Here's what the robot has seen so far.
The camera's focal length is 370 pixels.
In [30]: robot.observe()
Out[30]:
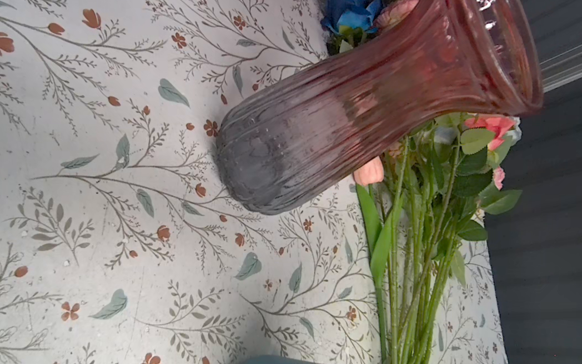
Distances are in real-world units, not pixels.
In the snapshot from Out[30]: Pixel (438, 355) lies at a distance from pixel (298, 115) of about 41.2 centimeters.
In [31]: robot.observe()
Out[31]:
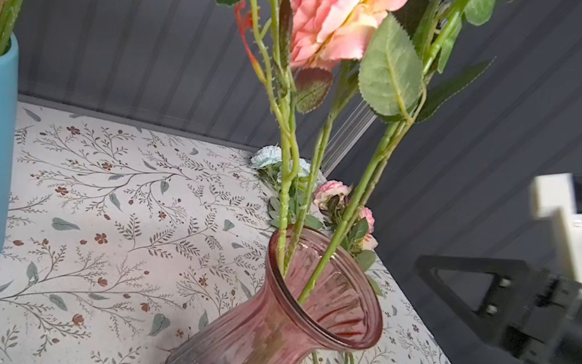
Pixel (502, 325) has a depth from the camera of 30.4 centimeters.
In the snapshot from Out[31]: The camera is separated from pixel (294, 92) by 21.9 centimeters.
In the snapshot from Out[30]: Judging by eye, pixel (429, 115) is 25.4 centimeters from the camera.
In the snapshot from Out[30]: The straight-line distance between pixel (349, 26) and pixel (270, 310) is 34.8 centimeters.
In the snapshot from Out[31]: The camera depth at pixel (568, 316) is 29.2 centimeters.
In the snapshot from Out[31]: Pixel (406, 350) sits 66.7 centimeters from the camera.
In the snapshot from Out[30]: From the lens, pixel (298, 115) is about 28.2 centimeters away.
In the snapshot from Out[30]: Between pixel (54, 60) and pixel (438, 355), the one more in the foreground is pixel (54, 60).
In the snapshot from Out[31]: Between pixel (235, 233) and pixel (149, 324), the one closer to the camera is pixel (149, 324).
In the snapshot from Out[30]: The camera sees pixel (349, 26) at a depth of 51.3 centimeters.
